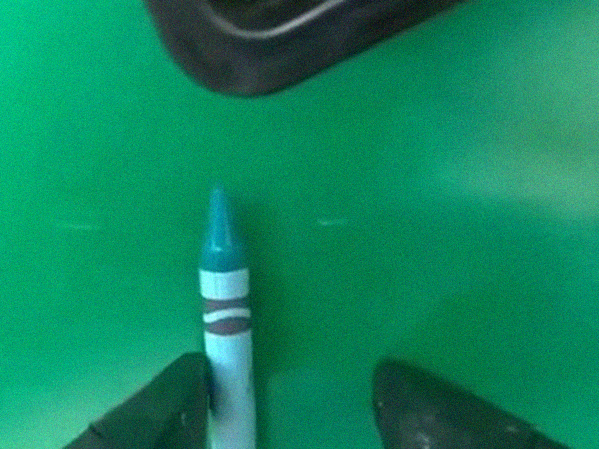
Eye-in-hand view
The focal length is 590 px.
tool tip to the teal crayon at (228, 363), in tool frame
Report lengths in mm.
13 millimetres to the left; 8 millimetres up; 9 millimetres back
